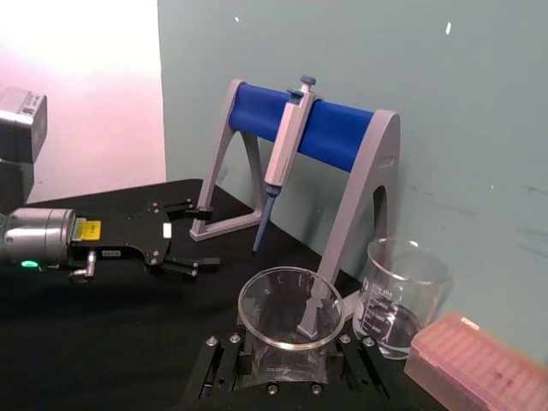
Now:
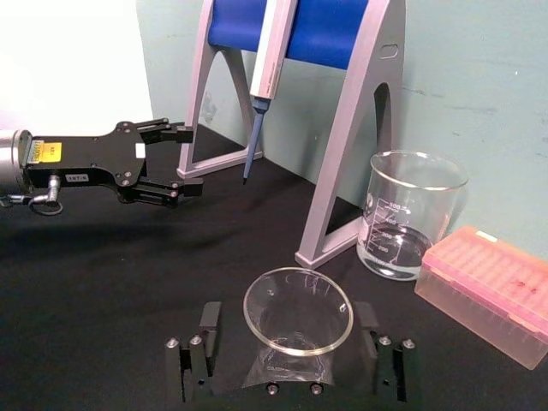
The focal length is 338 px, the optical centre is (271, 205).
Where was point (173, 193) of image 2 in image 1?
[193, 272]
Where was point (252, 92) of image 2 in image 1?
[266, 179]
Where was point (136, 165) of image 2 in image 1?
[163, 245]
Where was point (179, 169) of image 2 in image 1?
[191, 231]
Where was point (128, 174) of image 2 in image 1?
[155, 253]
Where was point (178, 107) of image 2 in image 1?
[192, 163]
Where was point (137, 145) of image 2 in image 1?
[164, 225]
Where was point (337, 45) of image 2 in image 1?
[342, 151]
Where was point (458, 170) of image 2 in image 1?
[444, 263]
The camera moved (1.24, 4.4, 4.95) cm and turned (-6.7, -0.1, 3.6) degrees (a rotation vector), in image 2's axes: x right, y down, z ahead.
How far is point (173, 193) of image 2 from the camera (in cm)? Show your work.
In image 1: (193, 272)
Lens distortion: small
Corrected for the turn = (193, 272) rotated by (6.7, 0.1, -3.6) degrees = (198, 236)
Parallax in y = 236 − 193 = 43 px
Pixels from centre = 236 − 205 = 31 px
Depth = (focal length × move down − pixels from centre × move ahead) / parallax = (338 × 4.4 − 31 × 4.95) / 43 = (1487.2 − 153.45) / 43 = 1333.75 / 43 = 31.0 cm
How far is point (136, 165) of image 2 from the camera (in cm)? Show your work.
In image 1: (163, 245)
Lens distortion: small
Corrected for the turn = (163, 245) rotated by (6.7, 0.1, -3.6) degrees = (166, 212)
Parallax in y = 212 − 165 = 47 px
Pixels from centre = 212 − 205 = 7 px
Depth = (focal length × move down − pixels from centre × move ahead) / parallax = (338 × 4.4 − 7 × 4.95) / 47 = (1487.2 − 34.65) / 47 = 1452.55 / 47 = 30.9 cm
